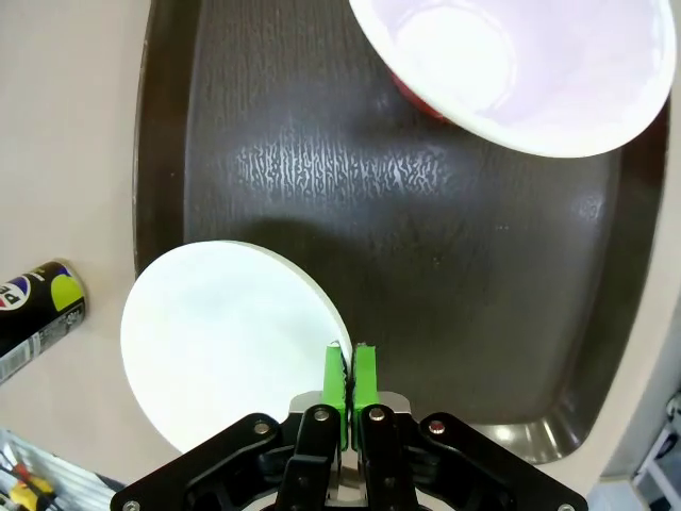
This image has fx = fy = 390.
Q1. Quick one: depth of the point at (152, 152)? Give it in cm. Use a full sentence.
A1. The camera sees the point at (152, 152) at a depth of 18.0 cm.

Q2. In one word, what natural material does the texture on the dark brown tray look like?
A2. Wood

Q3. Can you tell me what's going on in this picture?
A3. A gripper with green-tipped jaws is at the edge of a round white dish on a dark brown tray, with another bowl at the top right and a dark can off to the left.

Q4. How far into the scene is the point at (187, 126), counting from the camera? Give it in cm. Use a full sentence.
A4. In this image, the depth of the point at (187, 126) is roughly 19.2 cm.

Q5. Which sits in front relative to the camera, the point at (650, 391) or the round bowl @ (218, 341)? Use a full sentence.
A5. Measured from the camera, the closer of the point at (650, 391) and the round bowl @ (218, 341) is the round bowl @ (218, 341).

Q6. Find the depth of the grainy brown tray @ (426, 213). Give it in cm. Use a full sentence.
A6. The camera is separated from the grainy brown tray @ (426, 213) by 19.9 cm.

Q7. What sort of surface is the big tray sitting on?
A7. A pale, plain tabletop

